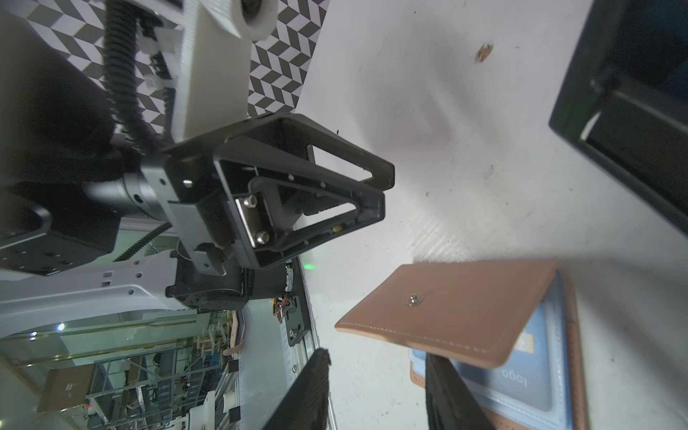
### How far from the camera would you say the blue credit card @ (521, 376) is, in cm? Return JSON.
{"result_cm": 12.3}

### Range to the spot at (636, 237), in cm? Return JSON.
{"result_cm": 9.8}

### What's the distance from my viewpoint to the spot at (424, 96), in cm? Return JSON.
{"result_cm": 19.0}

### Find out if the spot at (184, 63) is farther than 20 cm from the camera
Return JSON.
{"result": false}

